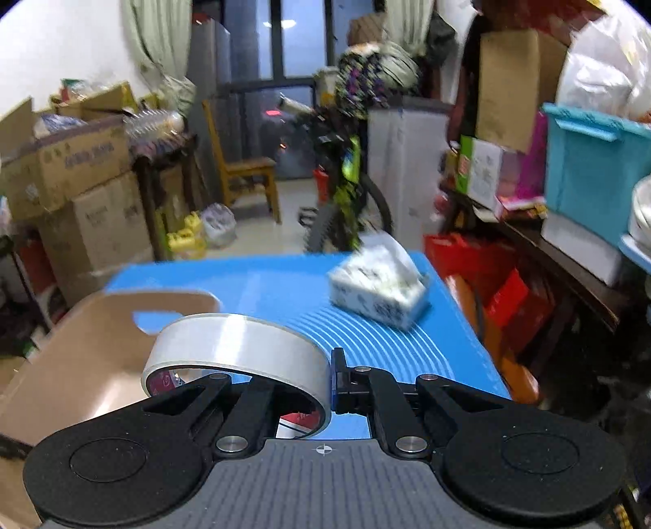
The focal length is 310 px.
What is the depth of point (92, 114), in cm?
76.4
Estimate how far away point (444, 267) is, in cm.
98.7
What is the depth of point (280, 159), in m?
2.966
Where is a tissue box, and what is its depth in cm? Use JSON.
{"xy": [379, 287], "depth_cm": 41.4}
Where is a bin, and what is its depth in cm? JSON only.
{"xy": [85, 357], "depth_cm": 27.9}
